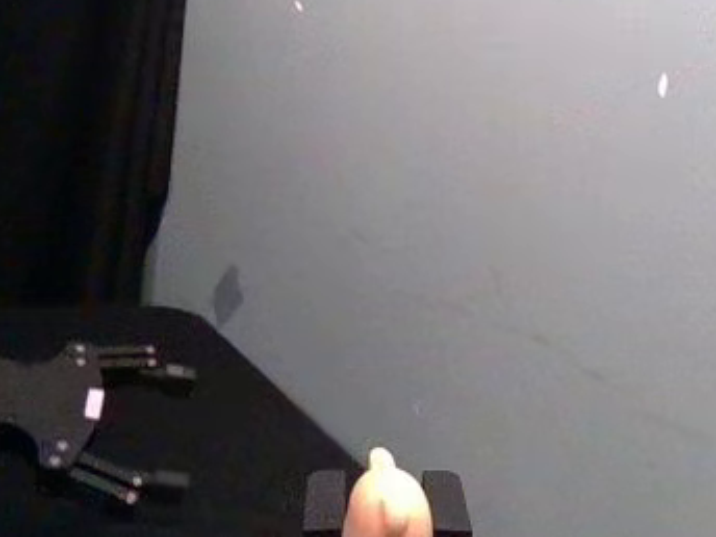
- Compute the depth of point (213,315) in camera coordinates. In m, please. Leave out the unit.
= 0.965
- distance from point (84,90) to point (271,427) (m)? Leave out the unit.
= 0.532
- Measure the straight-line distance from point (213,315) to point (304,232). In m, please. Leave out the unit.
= 0.221
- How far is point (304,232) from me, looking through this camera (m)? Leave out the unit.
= 0.802
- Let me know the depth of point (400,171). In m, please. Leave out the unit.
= 0.681
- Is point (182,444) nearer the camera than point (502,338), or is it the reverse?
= point (502,338)
